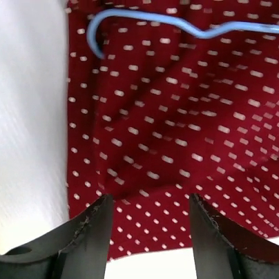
To center on the skirt located at (220, 132), the arm must translate right.
The approach depth from the fingertips to the skirt located at (220, 132) is about 0.059 m.
